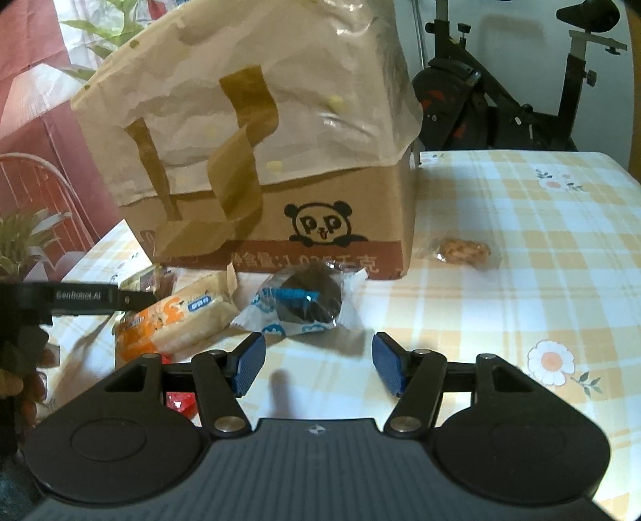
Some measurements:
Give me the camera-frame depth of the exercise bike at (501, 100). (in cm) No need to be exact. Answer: Approximately 82 centimetres
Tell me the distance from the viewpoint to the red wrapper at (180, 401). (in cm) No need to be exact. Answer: Approximately 15 centimetres
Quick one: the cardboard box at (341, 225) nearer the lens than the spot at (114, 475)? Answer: No
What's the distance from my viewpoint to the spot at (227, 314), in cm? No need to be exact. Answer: Approximately 20 centimetres
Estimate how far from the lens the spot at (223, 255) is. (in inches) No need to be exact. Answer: Approximately 10 inches
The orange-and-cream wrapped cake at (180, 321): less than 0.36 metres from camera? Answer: Yes
